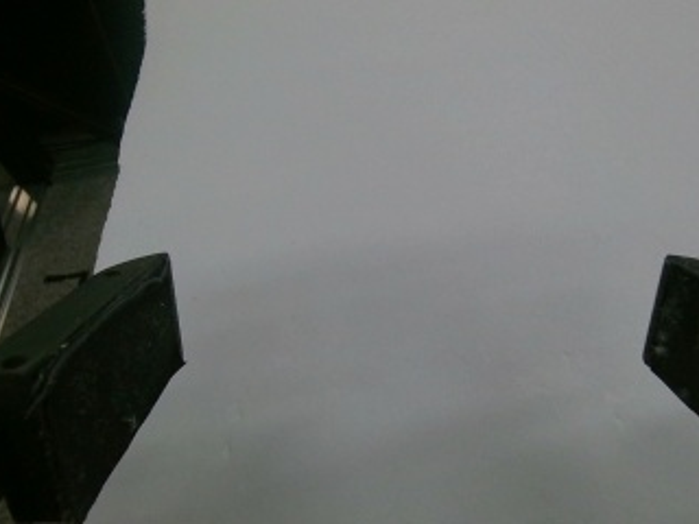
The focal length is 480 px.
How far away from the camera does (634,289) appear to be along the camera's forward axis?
0.141 m

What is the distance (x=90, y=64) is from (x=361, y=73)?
1101mm

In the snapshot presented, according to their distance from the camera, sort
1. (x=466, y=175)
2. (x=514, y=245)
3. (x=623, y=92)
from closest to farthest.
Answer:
(x=514, y=245) → (x=466, y=175) → (x=623, y=92)

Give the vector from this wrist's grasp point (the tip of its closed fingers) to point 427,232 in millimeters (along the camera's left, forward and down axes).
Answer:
(-14, 51, -12)

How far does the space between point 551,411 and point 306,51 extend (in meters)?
0.206

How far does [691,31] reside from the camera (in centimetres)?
22.8

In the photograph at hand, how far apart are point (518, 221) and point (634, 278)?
0.131 feet

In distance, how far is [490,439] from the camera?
4.70 inches

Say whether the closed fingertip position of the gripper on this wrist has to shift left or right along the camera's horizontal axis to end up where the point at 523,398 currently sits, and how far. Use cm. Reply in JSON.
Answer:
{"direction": "right", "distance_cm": 3.3}

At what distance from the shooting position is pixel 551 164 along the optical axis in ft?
0.583

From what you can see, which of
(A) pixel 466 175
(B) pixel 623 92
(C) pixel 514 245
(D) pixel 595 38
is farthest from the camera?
(D) pixel 595 38

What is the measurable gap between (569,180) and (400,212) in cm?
6.4

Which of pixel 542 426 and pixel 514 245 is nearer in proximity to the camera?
pixel 542 426

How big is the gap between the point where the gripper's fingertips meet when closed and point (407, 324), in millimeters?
35

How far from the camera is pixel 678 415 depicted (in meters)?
0.118

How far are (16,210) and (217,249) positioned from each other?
4.620 feet

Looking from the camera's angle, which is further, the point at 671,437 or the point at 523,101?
the point at 523,101

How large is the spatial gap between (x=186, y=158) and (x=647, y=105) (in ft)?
0.637

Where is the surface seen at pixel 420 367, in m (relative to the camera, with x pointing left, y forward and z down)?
(-0.020, 0.133, 0.030)

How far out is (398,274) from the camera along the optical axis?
0.153 meters

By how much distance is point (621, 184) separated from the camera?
16.9 centimetres

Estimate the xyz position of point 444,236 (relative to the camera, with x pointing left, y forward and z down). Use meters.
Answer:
(-0.033, 0.161, -0.009)

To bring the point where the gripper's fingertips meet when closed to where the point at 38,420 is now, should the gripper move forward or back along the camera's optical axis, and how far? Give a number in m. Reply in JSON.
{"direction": "back", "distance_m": 0.057}

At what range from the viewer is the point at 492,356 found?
13.3 centimetres

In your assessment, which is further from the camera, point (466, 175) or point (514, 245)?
point (466, 175)

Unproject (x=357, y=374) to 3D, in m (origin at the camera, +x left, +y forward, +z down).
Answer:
(-0.002, 0.134, 0.032)

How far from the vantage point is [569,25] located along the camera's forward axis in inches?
9.50
